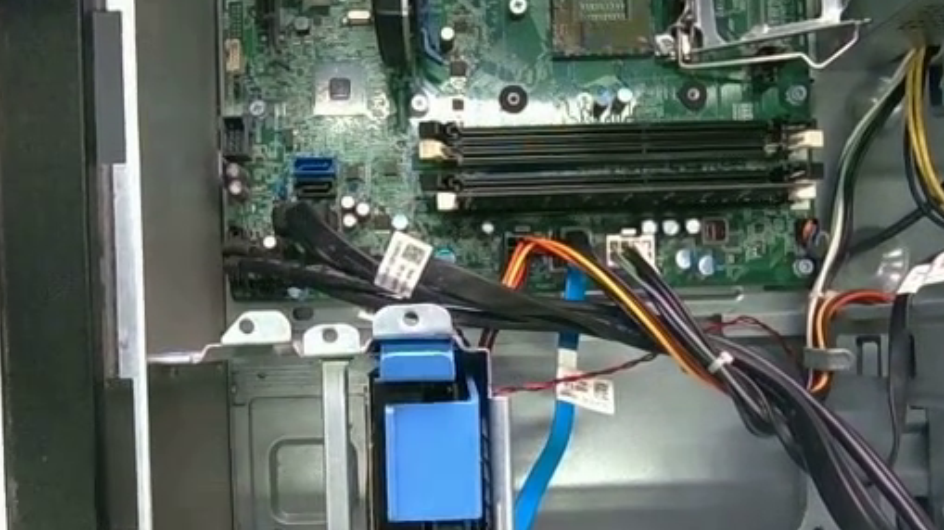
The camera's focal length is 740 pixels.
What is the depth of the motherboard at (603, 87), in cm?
30.7
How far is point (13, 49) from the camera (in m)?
0.146
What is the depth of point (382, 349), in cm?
16.1
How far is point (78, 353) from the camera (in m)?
0.146
